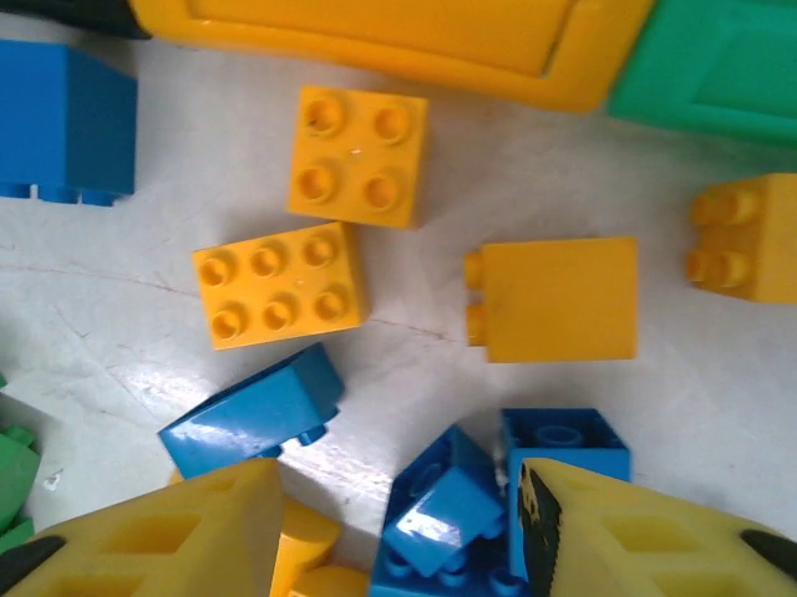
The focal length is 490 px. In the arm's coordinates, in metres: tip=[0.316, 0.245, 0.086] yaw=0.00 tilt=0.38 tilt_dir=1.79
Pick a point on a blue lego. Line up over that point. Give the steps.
Blue lego: at (67, 106)
Spot straight below the gripper: (417, 384)
Gap right in the image ≈ -0.096 m
Gap up in the image ≈ 0.086 m
Image right, in the arm's axes = (cos(yaw), sin(yaw)) = (cos(0.00), sin(0.00)) = (1.000, 0.000)
Image up, in the arm's axes = (-sin(yaw), cos(yaw)) = (0.000, 1.000)
Move = gap right × image right + gap up × image up = -0.096 × (1.000, 0.000) + 0.086 × (0.000, 1.000) = (-0.096, 0.086) m
New position = tip + move = (0.316, 0.245) + (-0.096, 0.086) = (0.220, 0.331) m
Length of the move = √((-0.096)² + 0.086²) = 0.129 m
Lined up before moving (within 0.02 m)? 0.129 ≥ 0.02, so no
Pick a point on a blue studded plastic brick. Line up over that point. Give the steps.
Blue studded plastic brick: at (287, 403)
Spot straight below the gripper: (417, 384)
Gap right in the image ≈ -0.036 m
Gap up in the image ≈ 0.002 m
Image right, in the arm's axes = (cos(yaw), sin(yaw)) = (cos(0.00), sin(0.00)) = (1.000, 0.000)
Image up, in the arm's axes = (-sin(yaw), cos(yaw)) = (0.000, 1.000)
Move = gap right × image right + gap up × image up = -0.036 × (1.000, 0.000) + 0.002 × (0.000, 1.000) = (-0.036, 0.002) m
New position = tip + move = (0.316, 0.245) + (-0.036, 0.002) = (0.280, 0.247) m
Length of the move = √((-0.036)² + 0.002²) = 0.036 m
Lined up before moving (within 0.02 m)? 0.036 ≥ 0.02, so no
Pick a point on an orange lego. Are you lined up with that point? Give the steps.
Orange lego: at (289, 285)
Spot straight below the gripper: (417, 384)
Gap right in the image ≈ -0.037 m
Gap up in the image ≈ 0.035 m
Image right, in the arm's axes = (cos(yaw), sin(yaw)) = (cos(0.00), sin(0.00)) = (1.000, 0.000)
Image up, in the arm's axes = (-sin(yaw), cos(yaw)) = (0.000, 1.000)
Move = gap right × image right + gap up × image up = -0.037 × (1.000, 0.000) + 0.035 × (0.000, 1.000) = (-0.037, 0.035) m
New position = tip + move = (0.316, 0.245) + (-0.037, 0.035) = (0.279, 0.280) m
Length of the move = √((-0.037)² + 0.035²) = 0.051 m
Lined up (within 0.02 m)? 0.051 ≥ 0.02, so no
